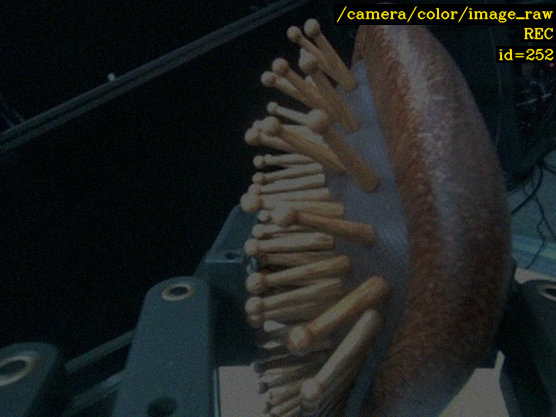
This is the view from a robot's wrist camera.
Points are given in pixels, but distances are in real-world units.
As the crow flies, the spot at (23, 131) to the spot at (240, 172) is 604 mm.
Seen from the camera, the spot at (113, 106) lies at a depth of 1022 mm.
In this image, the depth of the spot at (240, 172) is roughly 1293 mm.
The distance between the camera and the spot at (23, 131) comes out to 903 mm.
